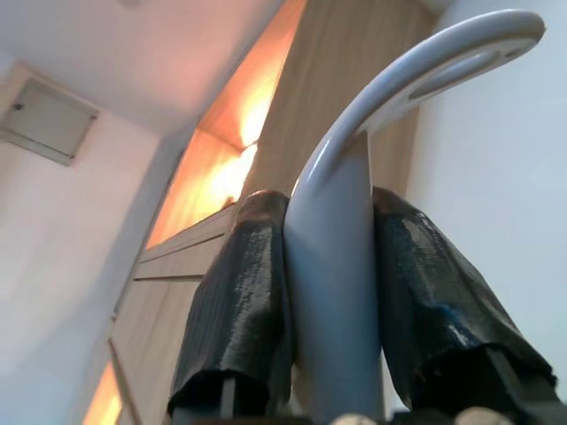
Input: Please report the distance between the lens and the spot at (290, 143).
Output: 83.2 centimeters
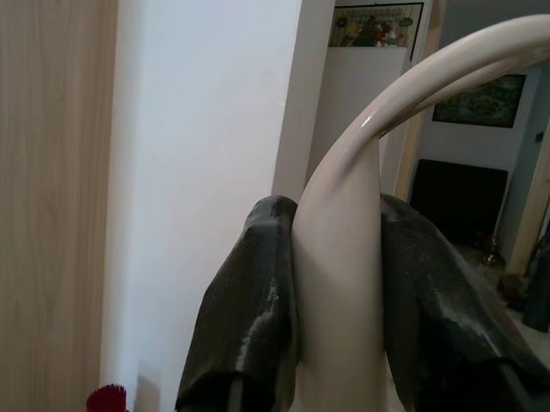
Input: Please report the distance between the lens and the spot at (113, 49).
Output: 78.5 centimeters
